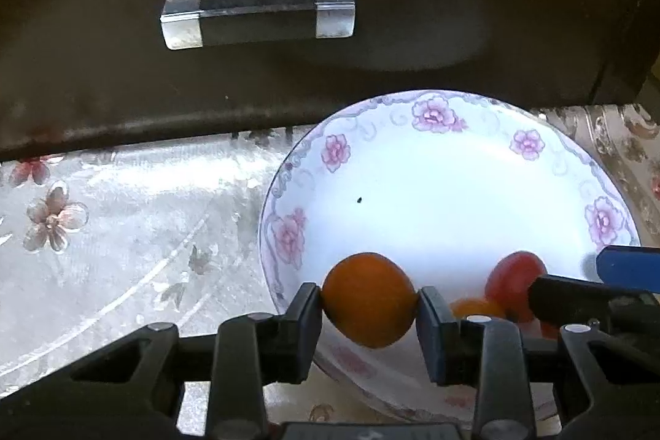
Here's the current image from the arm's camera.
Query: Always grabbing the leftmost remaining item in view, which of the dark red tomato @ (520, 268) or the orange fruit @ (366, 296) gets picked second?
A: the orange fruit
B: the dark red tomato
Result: B
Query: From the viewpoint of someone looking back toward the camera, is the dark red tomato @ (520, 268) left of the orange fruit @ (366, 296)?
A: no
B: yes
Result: B
